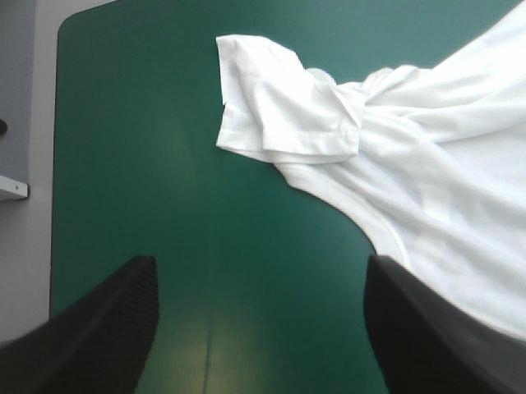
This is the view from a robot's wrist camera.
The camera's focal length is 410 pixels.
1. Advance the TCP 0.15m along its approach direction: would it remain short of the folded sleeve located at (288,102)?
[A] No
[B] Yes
[B] Yes
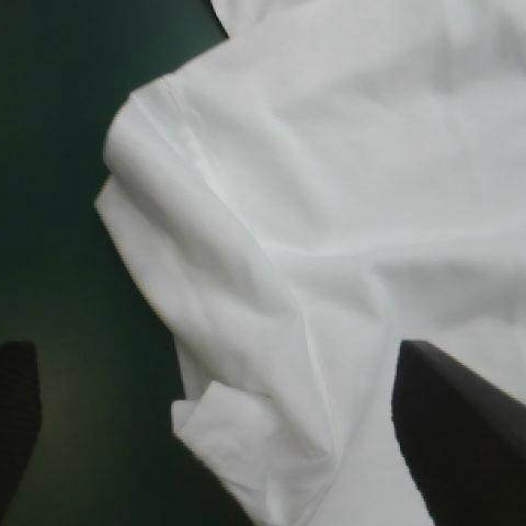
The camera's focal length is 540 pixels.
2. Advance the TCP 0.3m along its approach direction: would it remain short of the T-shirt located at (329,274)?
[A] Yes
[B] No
[B] No
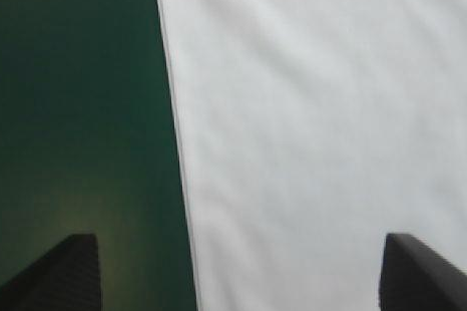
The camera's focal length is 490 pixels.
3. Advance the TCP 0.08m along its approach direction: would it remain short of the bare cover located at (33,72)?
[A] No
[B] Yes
[B] Yes
